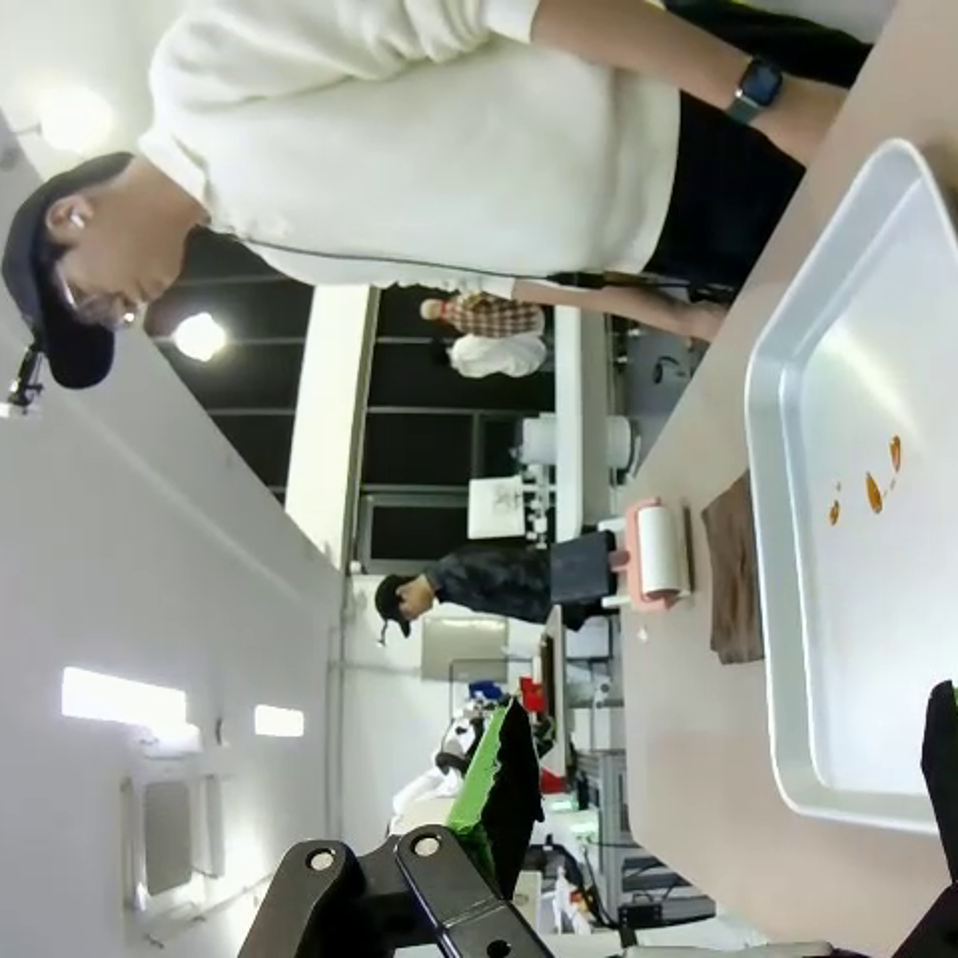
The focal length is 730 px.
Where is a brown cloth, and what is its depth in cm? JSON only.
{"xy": [729, 517], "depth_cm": 67.4}
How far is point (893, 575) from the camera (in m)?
0.392
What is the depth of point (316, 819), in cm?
461.5
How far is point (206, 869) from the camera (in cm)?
283.4
